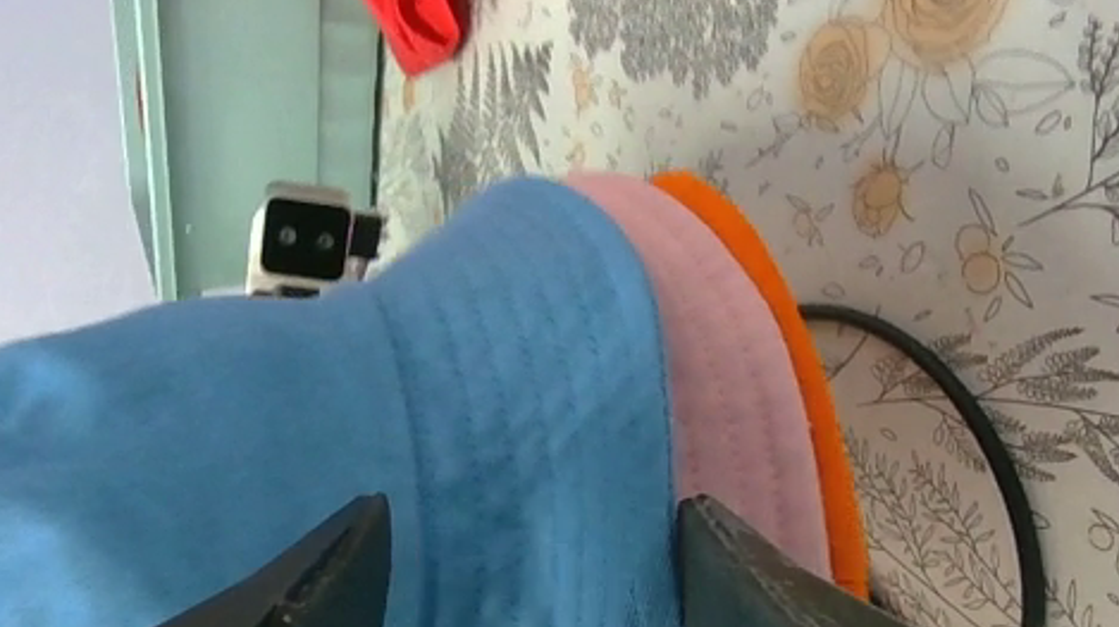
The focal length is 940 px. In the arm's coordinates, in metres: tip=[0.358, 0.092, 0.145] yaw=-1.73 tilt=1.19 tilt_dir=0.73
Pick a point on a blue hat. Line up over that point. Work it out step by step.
Blue hat: pixel (91, 477)
Where the gripper would land: (533, 503)
Offset right in the image ≈ -0.031 m
Offset up in the image ≈ 0.004 m
Image right, in the arm's axes = (cos(yaw), sin(yaw)) = (cos(-1.73), sin(-1.73)) = (-0.159, -0.987)
Image up, in the arm's axes = (-sin(yaw), cos(yaw)) = (0.987, -0.159)
Move = offset right · image right + offset up · image up = -0.031 · (-0.159, -0.987) + 0.004 · (0.987, -0.159) = (0.009, 0.030) m
Goal = tip + move = (0.358, 0.092) + (0.009, 0.030) = (0.367, 0.122) m
Distance to move = √(0.009² + 0.030²) = 0.031 m
Lined up before the move (within 0.02 m)? 0.031 ≥ 0.02, so no
